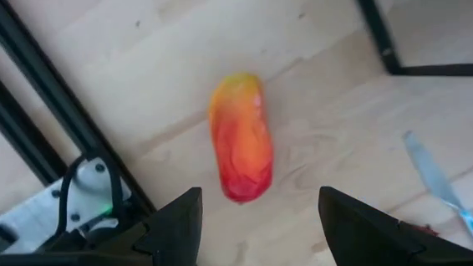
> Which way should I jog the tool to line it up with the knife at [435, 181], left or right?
right
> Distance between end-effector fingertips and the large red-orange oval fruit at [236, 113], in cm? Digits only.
13.0
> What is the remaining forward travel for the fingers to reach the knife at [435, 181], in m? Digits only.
0.169
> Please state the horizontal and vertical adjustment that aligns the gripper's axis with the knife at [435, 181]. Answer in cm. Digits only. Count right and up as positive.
[21.0, -7.8]
